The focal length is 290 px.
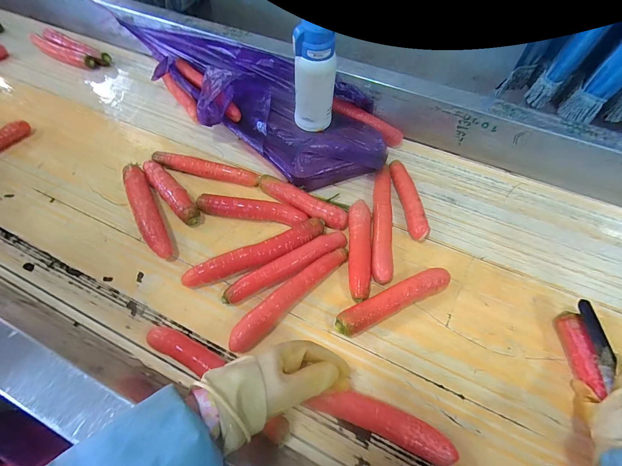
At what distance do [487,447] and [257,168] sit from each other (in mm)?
617

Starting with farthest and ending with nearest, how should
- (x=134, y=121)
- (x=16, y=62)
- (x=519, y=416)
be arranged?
(x=16, y=62) > (x=134, y=121) > (x=519, y=416)

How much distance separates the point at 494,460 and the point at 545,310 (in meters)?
0.254

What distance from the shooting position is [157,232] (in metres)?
0.536

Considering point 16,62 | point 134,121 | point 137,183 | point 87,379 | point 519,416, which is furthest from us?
point 16,62

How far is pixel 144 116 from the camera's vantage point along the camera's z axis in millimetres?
772

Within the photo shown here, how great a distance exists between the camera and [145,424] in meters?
0.249

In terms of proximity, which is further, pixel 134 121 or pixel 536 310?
pixel 134 121

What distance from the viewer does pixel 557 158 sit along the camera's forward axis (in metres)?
0.613

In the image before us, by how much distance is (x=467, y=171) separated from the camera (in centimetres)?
66.9

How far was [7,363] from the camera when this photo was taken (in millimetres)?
336

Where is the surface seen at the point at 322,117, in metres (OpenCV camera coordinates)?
(0.025, -0.253, 0.642)

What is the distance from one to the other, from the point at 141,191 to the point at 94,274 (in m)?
0.173

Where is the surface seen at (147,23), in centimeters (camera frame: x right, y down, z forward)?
(-47.0, -60.3, 84.6)

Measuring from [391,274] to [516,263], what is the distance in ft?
0.810

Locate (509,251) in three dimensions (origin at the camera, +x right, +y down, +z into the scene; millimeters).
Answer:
(379, 34, 562)

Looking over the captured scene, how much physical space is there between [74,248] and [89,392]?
0.333 metres

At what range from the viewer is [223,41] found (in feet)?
2.360

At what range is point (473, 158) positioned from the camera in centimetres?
68.5

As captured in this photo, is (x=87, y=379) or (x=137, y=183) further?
(x=137, y=183)

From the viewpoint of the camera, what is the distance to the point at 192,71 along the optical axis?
0.751 m

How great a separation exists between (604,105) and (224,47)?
1.417 m
